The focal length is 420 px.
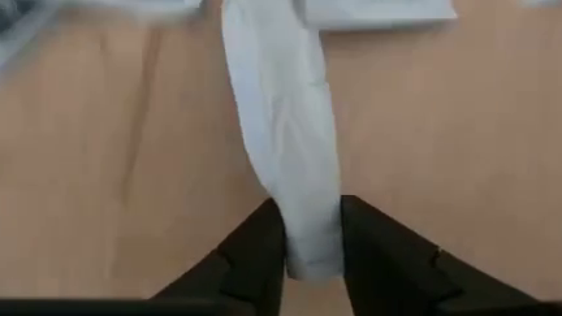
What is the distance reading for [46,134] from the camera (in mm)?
117

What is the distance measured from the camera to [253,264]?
0.225 feet

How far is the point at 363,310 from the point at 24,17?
115mm

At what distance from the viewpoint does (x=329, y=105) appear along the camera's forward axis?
4.77 inches

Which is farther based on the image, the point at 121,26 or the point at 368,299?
the point at 121,26

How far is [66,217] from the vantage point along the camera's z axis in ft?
0.39

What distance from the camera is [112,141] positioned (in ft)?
0.39

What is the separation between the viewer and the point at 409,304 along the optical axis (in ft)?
0.22

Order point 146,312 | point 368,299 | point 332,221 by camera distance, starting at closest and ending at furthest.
point 146,312, point 368,299, point 332,221

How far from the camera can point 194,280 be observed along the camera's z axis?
0.06m

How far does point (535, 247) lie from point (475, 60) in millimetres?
61

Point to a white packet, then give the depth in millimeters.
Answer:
(280,126), 117 millimeters

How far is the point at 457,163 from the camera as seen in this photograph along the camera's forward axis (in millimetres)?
130

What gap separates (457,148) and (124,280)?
0.11 meters

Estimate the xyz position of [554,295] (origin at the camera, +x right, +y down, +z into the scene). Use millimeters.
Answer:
(85, 43, 133)

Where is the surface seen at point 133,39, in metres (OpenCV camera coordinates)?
(-0.043, -0.034, 0.119)

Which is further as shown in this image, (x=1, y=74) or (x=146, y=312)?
(x=1, y=74)

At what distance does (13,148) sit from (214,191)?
5.8cm
